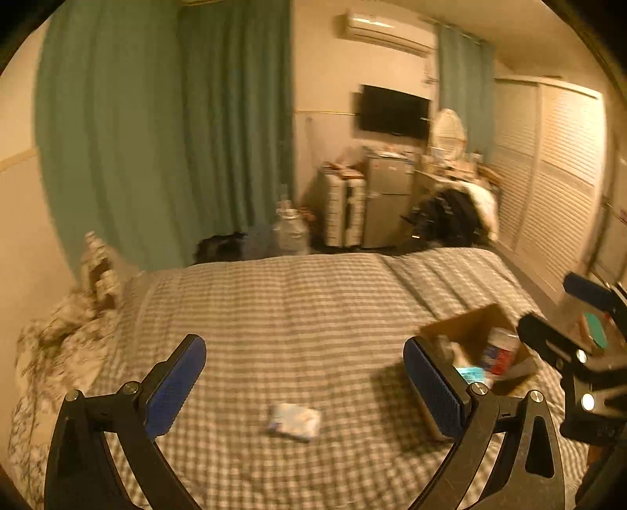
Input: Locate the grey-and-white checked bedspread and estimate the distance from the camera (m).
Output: x=297, y=306, 0.54 m
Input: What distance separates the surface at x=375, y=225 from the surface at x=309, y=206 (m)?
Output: 0.65 m
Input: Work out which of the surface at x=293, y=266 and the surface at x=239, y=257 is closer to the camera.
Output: the surface at x=293, y=266
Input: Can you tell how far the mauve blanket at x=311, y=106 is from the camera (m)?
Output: no mauve blanket in this image
